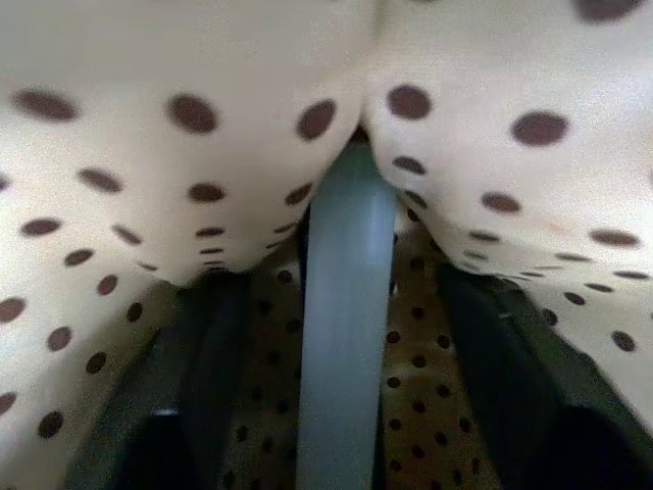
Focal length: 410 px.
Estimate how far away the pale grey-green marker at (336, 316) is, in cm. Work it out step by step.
Actual span ≈ 1.8 cm
Endpoints: (304, 313), (386, 321)
Span in the image = √((386 − 304)² + (321 − 313)²) = 82 px
Depth = focal length × actual span ÷ span in the image = 410 × 1.8 ÷ 82 = 9.0 cm
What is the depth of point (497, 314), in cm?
7.4
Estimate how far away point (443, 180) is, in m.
0.06
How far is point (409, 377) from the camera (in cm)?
11.3
